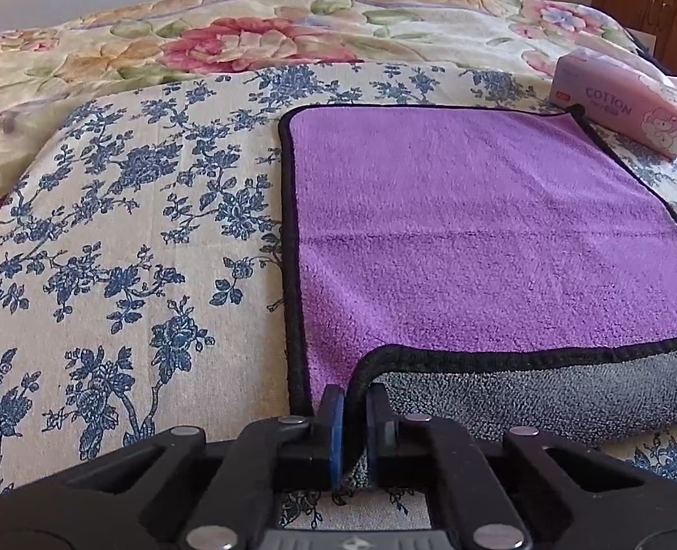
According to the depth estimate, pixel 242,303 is 236mm from the camera.
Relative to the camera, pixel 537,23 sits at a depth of 806mm.
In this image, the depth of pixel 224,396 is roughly 196mm.
